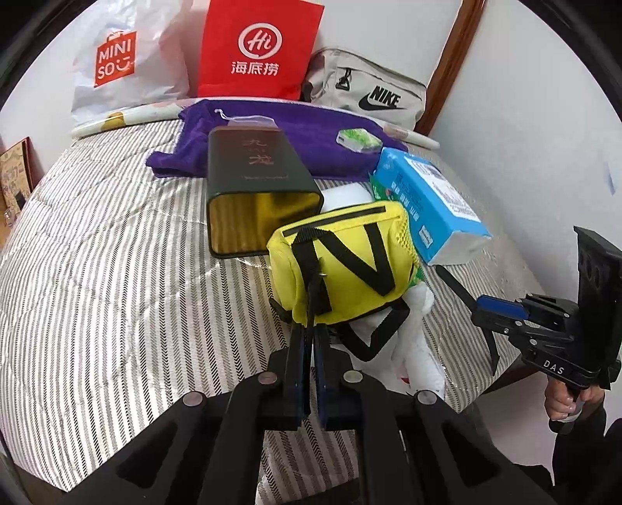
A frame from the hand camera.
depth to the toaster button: not found
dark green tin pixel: (253, 182)
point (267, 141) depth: 0.185 metres
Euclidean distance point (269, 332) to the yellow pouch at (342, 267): 0.065 metres
